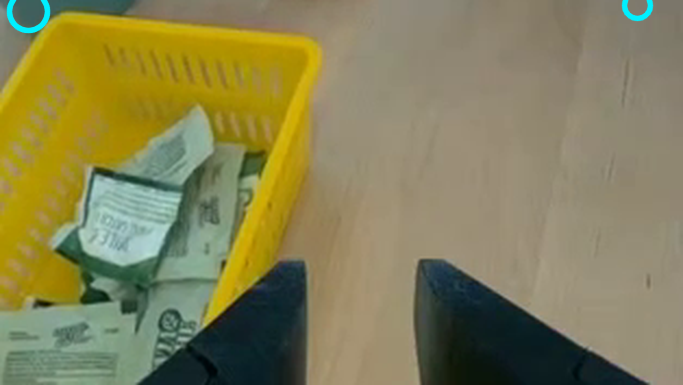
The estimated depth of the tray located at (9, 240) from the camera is 248 mm.
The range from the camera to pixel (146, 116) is 282 mm.
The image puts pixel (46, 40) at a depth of 255 mm.
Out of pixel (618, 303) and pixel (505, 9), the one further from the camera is pixel (505, 9).
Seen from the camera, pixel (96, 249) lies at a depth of 243 mm.
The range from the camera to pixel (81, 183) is 281 mm.
